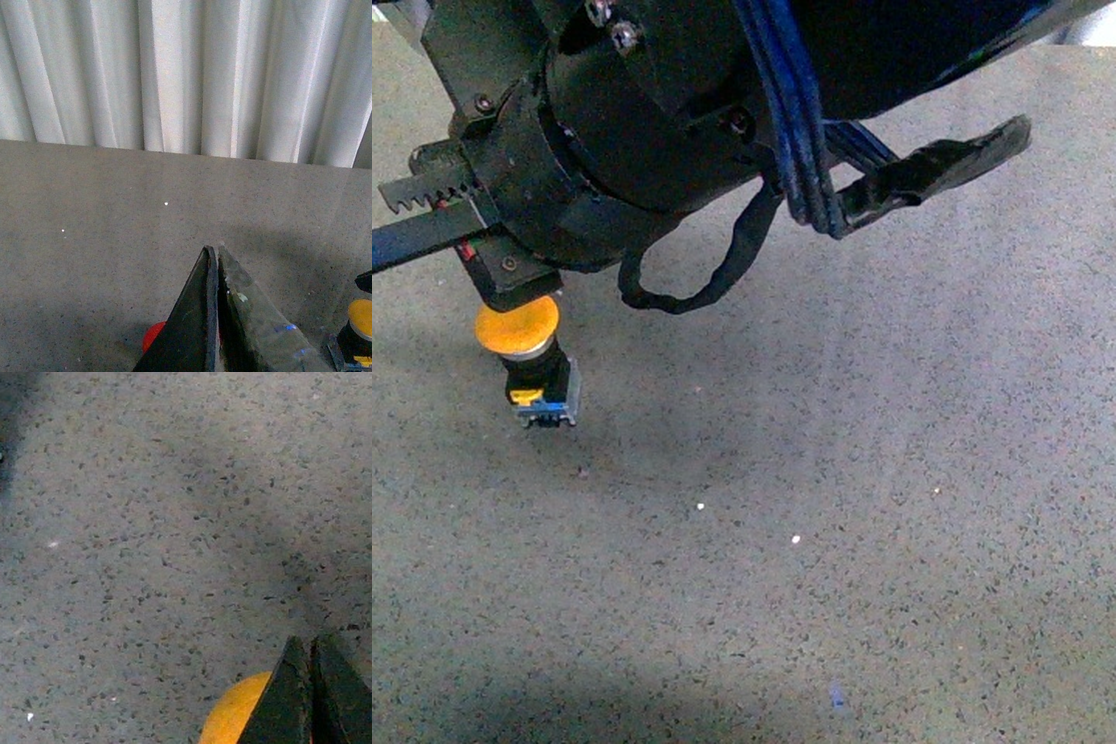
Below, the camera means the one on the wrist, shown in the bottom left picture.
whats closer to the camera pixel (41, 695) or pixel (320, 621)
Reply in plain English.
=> Should be pixel (320, 621).
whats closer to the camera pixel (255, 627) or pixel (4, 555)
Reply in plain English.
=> Should be pixel (255, 627).
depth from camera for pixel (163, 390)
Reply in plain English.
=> It's about 9.8 in away.
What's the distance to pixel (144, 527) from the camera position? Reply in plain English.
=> Looks like 9.2 in.
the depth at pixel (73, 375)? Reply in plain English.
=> About 10.5 in from the camera.
